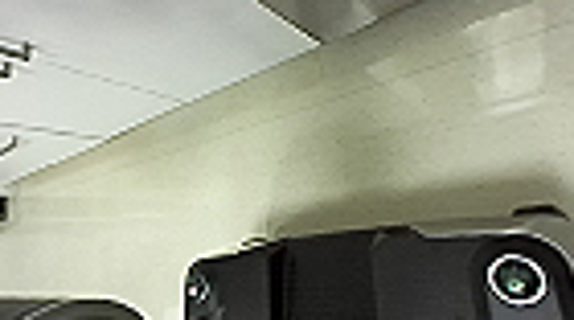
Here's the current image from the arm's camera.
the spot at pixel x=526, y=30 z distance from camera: 0.70 m
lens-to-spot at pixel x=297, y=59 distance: 1.00 m
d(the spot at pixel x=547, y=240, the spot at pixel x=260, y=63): 0.67 m
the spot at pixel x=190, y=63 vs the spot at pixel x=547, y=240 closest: the spot at pixel x=547, y=240
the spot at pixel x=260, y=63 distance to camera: 0.89 m
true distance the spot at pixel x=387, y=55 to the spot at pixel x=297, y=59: 0.25 m
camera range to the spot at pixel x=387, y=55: 0.84 m
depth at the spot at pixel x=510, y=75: 0.71 m
